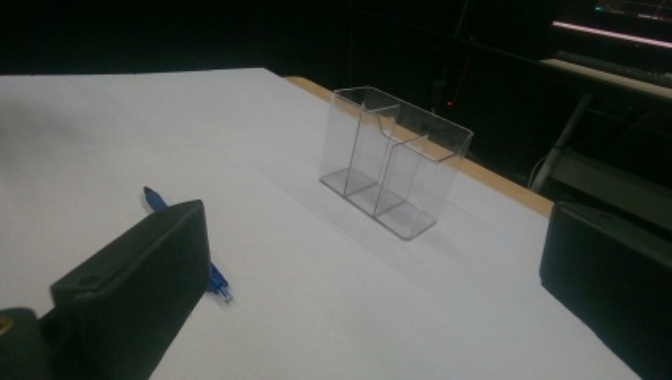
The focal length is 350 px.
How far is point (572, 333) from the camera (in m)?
0.262
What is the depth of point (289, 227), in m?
0.310
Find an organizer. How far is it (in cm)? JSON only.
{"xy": [395, 148], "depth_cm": 29.7}
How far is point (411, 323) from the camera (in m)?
0.244
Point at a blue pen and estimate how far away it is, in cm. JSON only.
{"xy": [222, 288], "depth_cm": 23.8}
